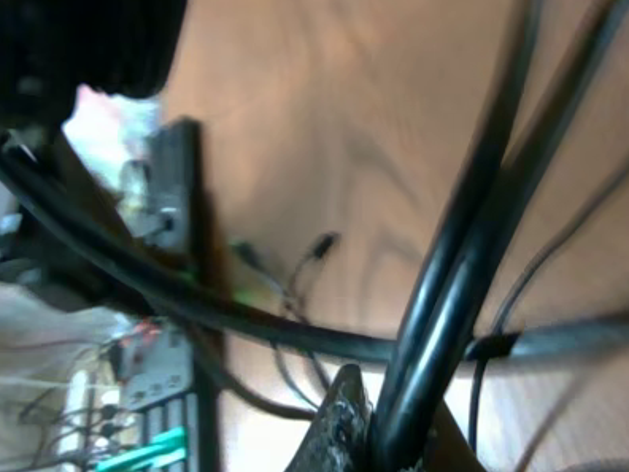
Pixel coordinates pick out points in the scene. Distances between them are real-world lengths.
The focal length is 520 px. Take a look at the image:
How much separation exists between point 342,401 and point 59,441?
456mm

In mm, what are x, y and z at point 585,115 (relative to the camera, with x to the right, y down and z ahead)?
(193, -86, 346)

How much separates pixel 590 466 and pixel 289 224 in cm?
28.8

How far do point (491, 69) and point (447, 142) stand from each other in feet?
0.243

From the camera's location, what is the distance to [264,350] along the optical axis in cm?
41.5

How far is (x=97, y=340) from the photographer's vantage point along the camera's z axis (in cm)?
46.7

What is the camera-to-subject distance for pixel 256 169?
51.0cm

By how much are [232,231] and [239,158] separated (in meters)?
0.085

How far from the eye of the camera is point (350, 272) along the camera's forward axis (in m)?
0.401

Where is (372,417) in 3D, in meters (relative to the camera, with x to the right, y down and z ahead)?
(0.009, 0.027, 0.077)

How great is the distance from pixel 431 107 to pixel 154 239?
0.280 meters

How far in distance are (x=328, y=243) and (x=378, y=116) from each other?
0.124 m

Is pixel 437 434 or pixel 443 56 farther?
pixel 443 56

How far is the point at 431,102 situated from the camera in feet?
1.400

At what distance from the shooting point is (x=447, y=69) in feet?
1.416

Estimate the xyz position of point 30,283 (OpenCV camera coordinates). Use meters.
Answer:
(-0.178, 0.030, 0.345)

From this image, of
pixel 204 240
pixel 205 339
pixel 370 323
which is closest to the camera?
pixel 370 323

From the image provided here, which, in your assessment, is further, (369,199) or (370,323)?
(369,199)

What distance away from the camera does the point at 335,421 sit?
7.7 centimetres

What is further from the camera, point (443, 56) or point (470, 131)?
point (443, 56)

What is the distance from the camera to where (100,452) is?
42.2 cm

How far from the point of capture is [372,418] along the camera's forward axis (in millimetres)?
76

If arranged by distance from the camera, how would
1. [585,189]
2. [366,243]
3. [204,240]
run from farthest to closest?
[204,240] > [366,243] > [585,189]
